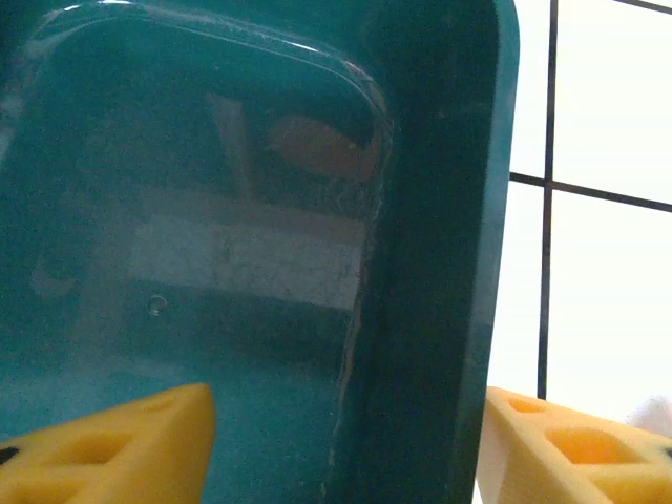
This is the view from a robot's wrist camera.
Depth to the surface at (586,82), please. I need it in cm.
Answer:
Maybe 18.1 cm.
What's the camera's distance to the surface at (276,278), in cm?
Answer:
Roughly 13.7 cm.
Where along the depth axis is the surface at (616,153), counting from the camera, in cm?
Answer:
Roughly 17.6 cm from the viewpoint.
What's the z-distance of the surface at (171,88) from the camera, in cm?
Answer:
I'd estimate 14.5 cm.
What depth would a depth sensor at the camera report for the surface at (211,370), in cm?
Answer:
Close to 12.9 cm.
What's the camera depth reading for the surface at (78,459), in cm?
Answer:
Roughly 6.7 cm.
